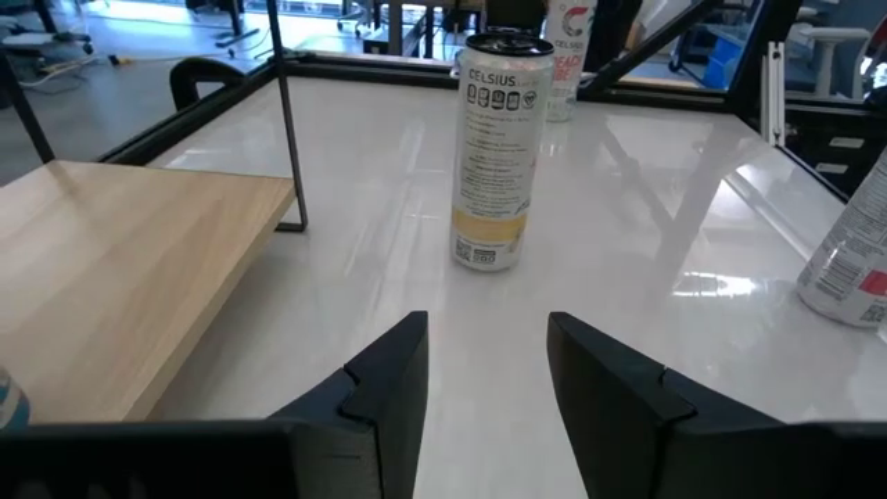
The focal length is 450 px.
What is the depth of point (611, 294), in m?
0.339
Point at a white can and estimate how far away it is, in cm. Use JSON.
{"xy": [506, 64], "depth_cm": 25.1}
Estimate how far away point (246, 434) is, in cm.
3.5
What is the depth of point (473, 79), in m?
0.263
